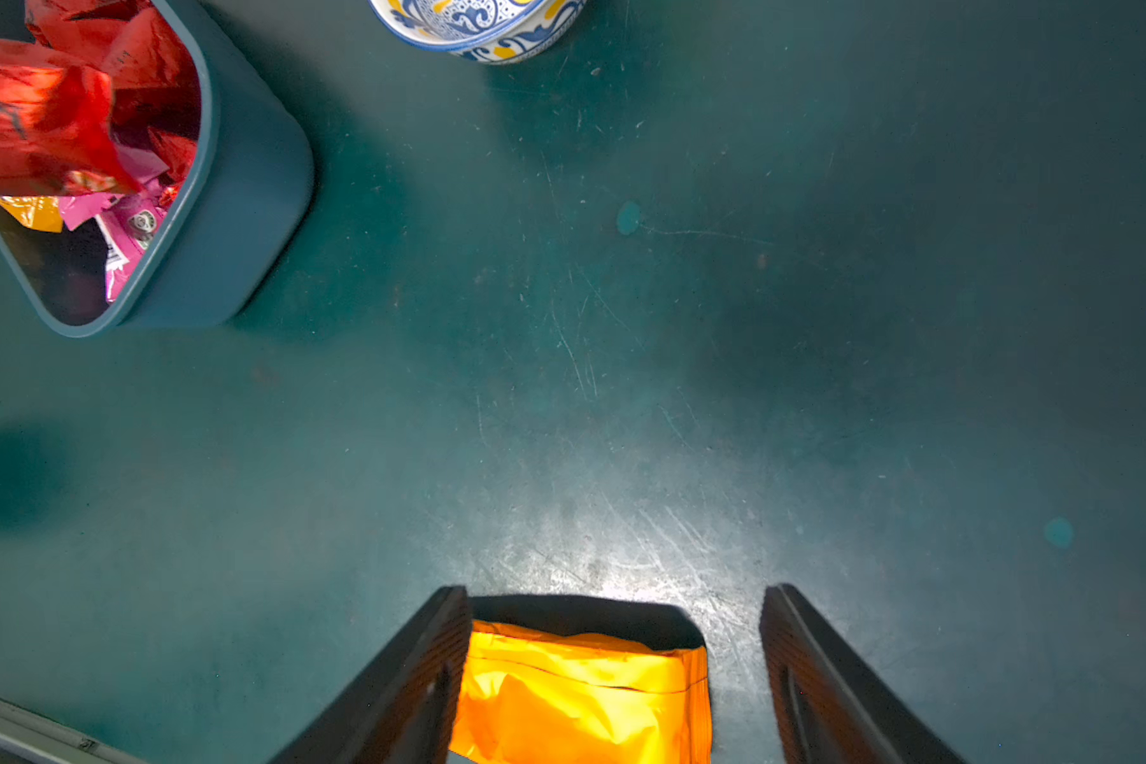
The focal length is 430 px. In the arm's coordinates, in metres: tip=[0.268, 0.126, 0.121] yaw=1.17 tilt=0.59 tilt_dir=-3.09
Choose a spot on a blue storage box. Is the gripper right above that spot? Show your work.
Blue storage box: pixel (243, 200)
Spot straight below the gripper: (670, 507)
Error right in the image: about -0.221 m
Error up in the image: about 0.145 m
Image right, in the arm's axes = (cos(yaw), sin(yaw)) = (cos(1.17), sin(1.17)) = (0.390, 0.921)
Image up, in the arm's axes = (-sin(yaw), cos(yaw)) = (-0.921, 0.390)
Move = error right * image right + error up * image up = -0.221 * (0.390, 0.921) + 0.145 * (-0.921, 0.390) = (-0.220, -0.147) m
New position = tip + move = (0.268, 0.126) + (-0.220, -0.147) = (0.048, -0.021) m
Distance to move = sqrt((-0.220)^2 + (-0.147)^2) = 0.265 m
Lined up (within 0.02 m)? 0.265 >= 0.02, so no
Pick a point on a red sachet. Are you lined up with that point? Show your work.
Red sachet: pixel (150, 67)
Spot straight below the gripper: (670, 507)
Error right in the image: about -0.260 m
Error up in the image: about 0.205 m
Image right, in the arm's axes = (cos(yaw), sin(yaw)) = (cos(1.17), sin(1.17)) = (0.390, 0.921)
Image up, in the arm's axes = (-sin(yaw), cos(yaw)) = (-0.921, 0.390)
Move = error right * image right + error up * image up = -0.260 * (0.390, 0.921) + 0.205 * (-0.921, 0.390) = (-0.290, -0.160) m
New position = tip + move = (0.268, 0.126) + (-0.290, -0.160) = (-0.022, -0.034) m
Distance to move = sqrt((-0.290)^2 + (-0.160)^2) = 0.331 m
Lined up (within 0.02 m)? 0.331 >= 0.02, so no
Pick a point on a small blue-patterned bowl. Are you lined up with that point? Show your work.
Small blue-patterned bowl: pixel (430, 27)
Spot straight below the gripper: (670, 507)
Error right in the image: about -0.106 m
Error up in the image: about 0.208 m
Image right, in the arm's axes = (cos(yaw), sin(yaw)) = (cos(1.17), sin(1.17)) = (0.390, 0.921)
Image up, in the arm's axes = (-sin(yaw), cos(yaw)) = (-0.921, 0.390)
Move = error right * image right + error up * image up = -0.106 * (0.390, 0.921) + 0.208 * (-0.921, 0.390) = (-0.233, -0.017) m
New position = tip + move = (0.268, 0.126) + (-0.233, -0.017) = (0.035, 0.109) m
Distance to move = sqrt((-0.233)^2 + (-0.017)^2) = 0.234 m
Lined up (within 0.02 m)? 0.234 >= 0.02, so no
